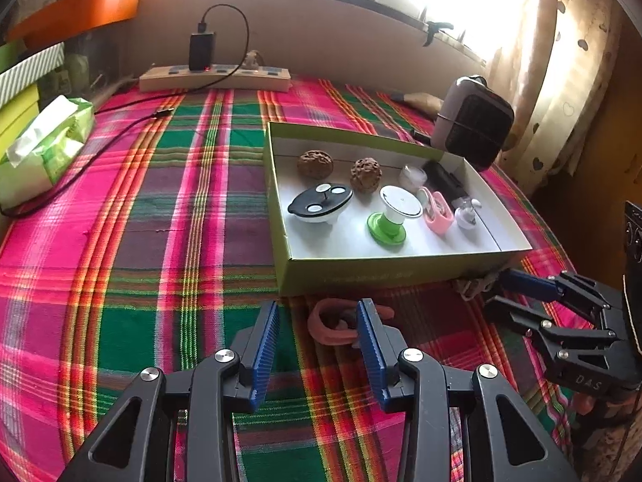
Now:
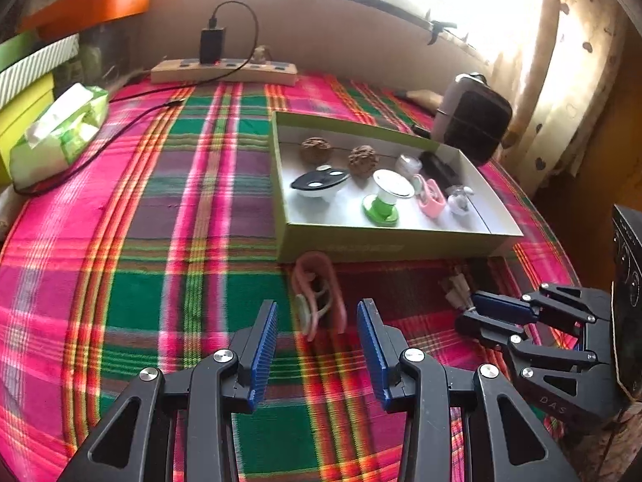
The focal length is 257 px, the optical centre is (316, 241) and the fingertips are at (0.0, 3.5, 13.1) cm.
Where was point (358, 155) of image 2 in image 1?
[361, 169]
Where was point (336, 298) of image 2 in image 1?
[344, 334]
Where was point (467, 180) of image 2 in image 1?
[473, 191]
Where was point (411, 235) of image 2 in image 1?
[421, 260]
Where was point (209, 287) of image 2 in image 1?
[205, 325]
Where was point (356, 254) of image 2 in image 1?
[363, 284]
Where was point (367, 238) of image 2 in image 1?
[375, 267]
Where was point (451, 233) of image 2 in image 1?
[461, 256]
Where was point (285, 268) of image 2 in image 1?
[287, 300]
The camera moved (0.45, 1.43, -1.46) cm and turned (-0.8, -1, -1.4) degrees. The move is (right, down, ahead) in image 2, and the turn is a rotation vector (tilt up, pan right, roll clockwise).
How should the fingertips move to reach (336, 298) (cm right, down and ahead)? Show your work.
Same point in image 1: (344, 334)
Lens distortion: too large to triangulate
Depth by eye ≈ 14.0 cm
Right of the camera = (x − centre x) × depth / focal length = (336 − 316) × 14.0 / 257 = 1.1 cm
Down from the camera = (y − centre y) × depth / focal length = (298 − 241) × 14.0 / 257 = 3.1 cm
From the fingertips = (right, down, depth) − fingertips = (1.1, 3.1, 14.0) − (0.0, 3.5, 13.1) = (1.1, -0.4, 0.9) cm
If I closed now, would that point be between the fingertips? maybe
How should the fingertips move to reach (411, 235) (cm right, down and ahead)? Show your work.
Same point in image 1: (421, 260)
Lens distortion: too large to triangulate
Depth by eye ≈ 15.5 cm
Right of the camera ≈ 6.0 cm
Down from the camera ≈ -0.4 cm
From the fingertips = (right, down, depth) − fingertips = (6.0, -0.4, 15.5) − (0.0, 3.5, 13.1) = (6.0, -3.9, 2.4) cm
If I closed now, would that point be between the fingertips? no
